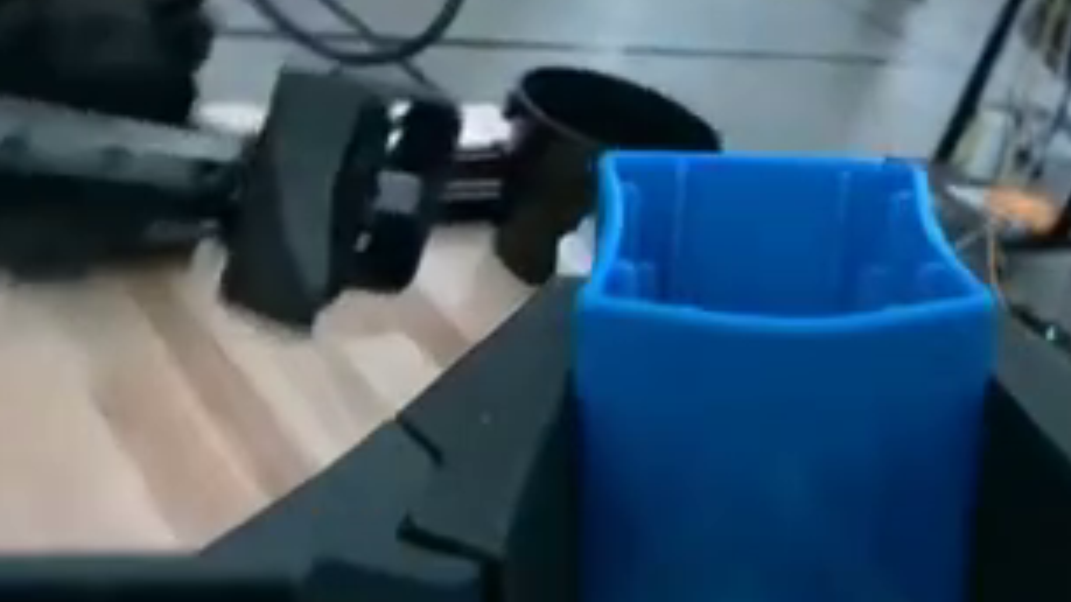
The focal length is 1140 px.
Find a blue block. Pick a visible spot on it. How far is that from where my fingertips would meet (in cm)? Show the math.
Where the fingertips would meet: at (759, 327), depth ≈ 10.9 cm
Blue block: at (768, 579), depth ≈ 8.3 cm
Ahead = object depth − fingertip depth = 8.3 − 10.9 = -2.6 cm
Right of the fingertips ≈ -0.2 cm
Down from the fingertips ≈ 1.4 cm
Distance = √(ahead² + right² + down²) = √((-2.6)² + (-0.2)² + 1.4²) = 3.0 cm
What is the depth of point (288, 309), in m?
0.219
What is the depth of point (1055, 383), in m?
0.082
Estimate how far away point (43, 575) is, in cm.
3.5
